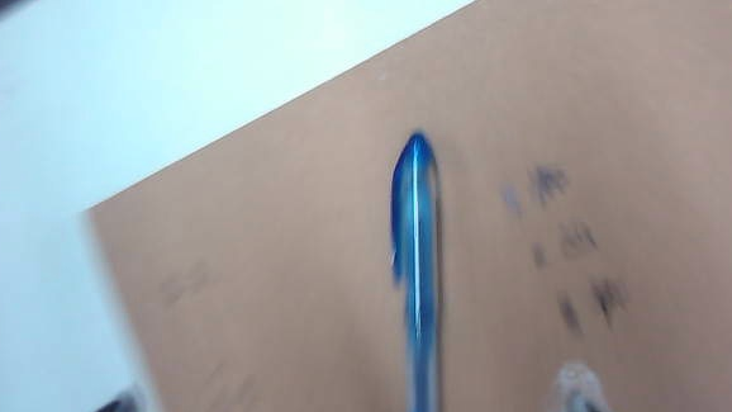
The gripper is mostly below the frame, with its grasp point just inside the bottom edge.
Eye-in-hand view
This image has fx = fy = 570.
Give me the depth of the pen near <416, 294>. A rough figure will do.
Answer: Its depth is about 8 in.
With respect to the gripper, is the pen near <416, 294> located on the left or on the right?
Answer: Right, as far as I can tell.
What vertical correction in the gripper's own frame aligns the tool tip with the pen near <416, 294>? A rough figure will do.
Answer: Shift 2 in down.
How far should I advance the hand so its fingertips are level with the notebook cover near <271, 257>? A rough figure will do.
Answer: Approximately 4 in.
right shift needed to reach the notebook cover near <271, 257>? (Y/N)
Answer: N.
